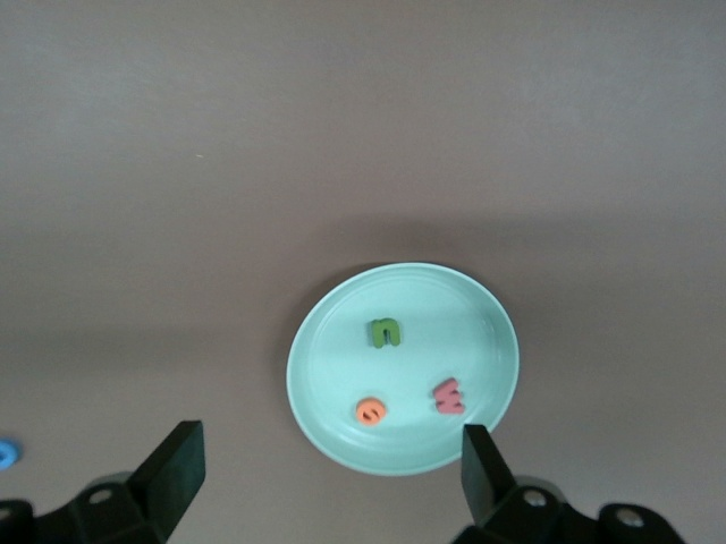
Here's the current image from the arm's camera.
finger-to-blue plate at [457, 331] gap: 24.2 cm
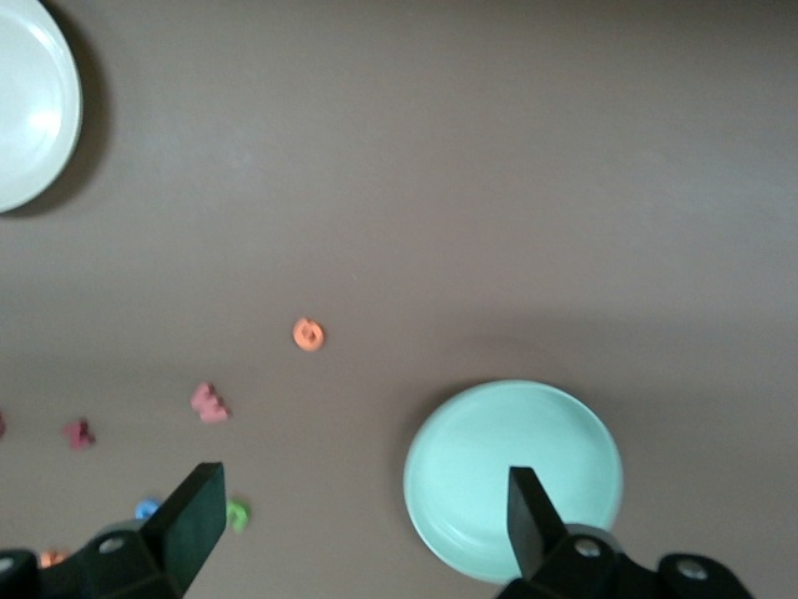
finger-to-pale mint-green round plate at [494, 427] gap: 31.1 cm
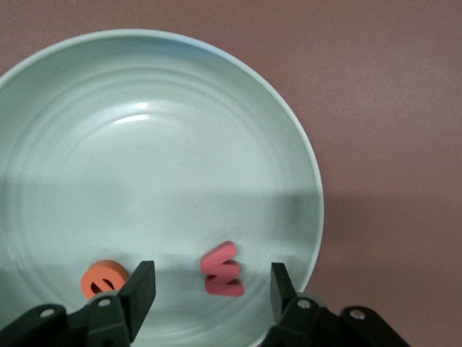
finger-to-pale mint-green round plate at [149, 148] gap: 8.5 cm
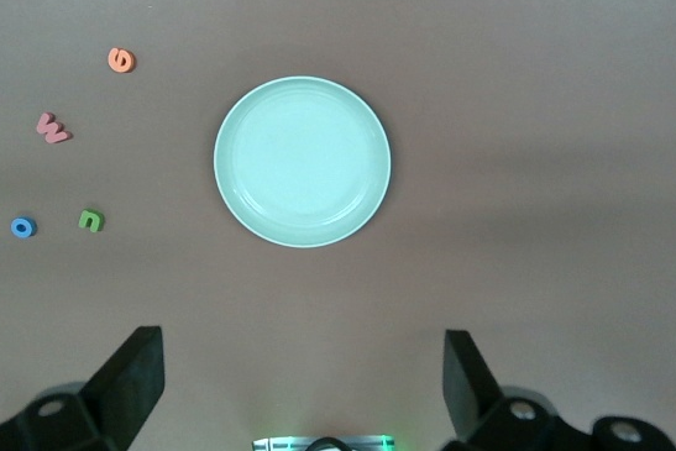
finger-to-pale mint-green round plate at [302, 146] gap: 40.0 cm
